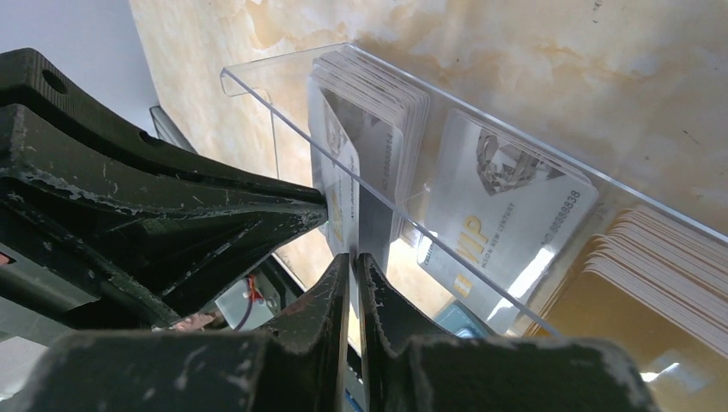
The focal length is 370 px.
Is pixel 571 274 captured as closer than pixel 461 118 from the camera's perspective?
Yes

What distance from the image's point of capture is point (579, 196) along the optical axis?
11.2cm

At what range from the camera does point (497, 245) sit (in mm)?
145

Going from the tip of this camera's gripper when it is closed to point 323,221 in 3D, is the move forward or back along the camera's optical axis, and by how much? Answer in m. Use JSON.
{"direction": "forward", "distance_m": 0.032}

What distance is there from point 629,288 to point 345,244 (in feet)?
0.340

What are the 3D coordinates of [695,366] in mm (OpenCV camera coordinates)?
(69, 33, 77)

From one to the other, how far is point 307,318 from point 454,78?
0.337ft

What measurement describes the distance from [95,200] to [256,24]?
0.581ft

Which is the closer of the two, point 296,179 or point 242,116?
point 296,179

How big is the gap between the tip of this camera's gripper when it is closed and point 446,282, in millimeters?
64

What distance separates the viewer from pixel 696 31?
0.273ft

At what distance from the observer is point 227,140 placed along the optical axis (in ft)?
1.231

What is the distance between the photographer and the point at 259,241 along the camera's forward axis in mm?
168

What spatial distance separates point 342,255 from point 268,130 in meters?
0.178

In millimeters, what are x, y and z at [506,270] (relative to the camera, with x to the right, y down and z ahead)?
(57, 25, 148)

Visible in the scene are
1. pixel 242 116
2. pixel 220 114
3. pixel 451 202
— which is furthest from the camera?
pixel 220 114

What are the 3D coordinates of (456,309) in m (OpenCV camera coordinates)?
(0.049, 0.053, 0.196)

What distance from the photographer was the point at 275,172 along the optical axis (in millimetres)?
312

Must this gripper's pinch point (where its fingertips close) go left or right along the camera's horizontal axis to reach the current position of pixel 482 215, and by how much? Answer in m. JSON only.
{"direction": "right", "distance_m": 0.050}

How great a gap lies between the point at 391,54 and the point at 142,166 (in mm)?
106

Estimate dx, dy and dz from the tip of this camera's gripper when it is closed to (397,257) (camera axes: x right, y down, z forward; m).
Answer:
(0.023, 0.008, 0.072)

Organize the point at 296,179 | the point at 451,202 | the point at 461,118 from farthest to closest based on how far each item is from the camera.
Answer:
the point at 296,179, the point at 451,202, the point at 461,118

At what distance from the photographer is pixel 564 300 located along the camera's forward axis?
0.308ft

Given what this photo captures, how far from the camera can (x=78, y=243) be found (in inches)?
4.14

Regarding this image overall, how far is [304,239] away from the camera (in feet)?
1.072

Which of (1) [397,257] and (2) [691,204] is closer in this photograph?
(2) [691,204]

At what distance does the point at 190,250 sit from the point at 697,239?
0.542 feet
